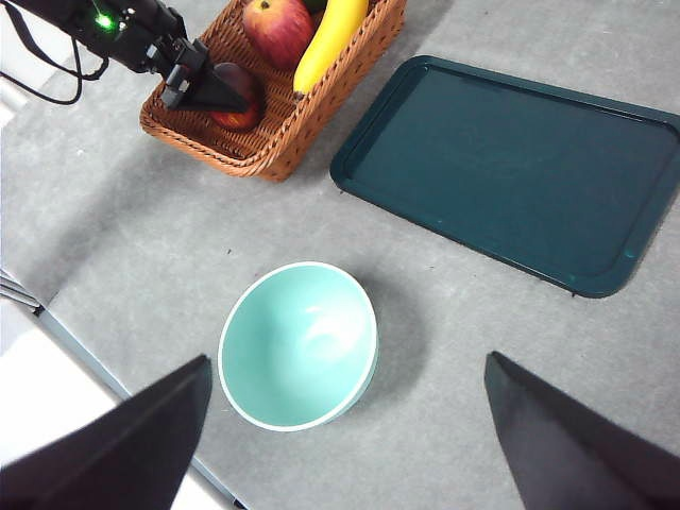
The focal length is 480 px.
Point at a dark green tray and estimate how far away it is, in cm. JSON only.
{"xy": [554, 180], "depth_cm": 37.9}
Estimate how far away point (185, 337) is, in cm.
43.3
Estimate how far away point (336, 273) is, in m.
0.347
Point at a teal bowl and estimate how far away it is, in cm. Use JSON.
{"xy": [299, 345], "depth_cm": 38.9}
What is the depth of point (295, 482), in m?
0.346
